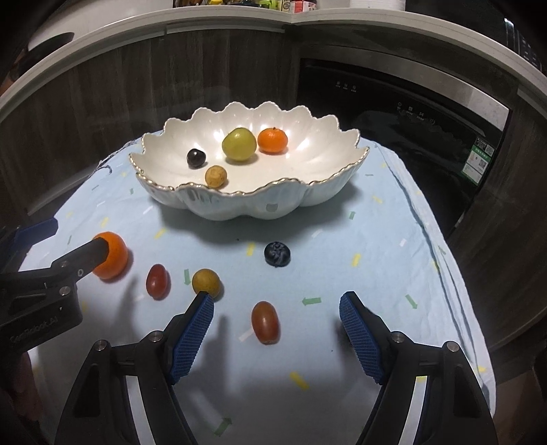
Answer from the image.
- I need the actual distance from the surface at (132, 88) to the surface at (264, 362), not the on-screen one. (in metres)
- Around 0.628 m.
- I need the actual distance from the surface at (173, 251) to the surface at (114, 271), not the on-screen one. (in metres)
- Around 0.062 m.
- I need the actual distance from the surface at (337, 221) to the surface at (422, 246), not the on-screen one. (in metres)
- Around 0.103 m.
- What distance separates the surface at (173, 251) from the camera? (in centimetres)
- Approximately 18.0 cm.
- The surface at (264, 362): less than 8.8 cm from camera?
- No.
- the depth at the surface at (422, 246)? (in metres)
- That's 0.193 m.
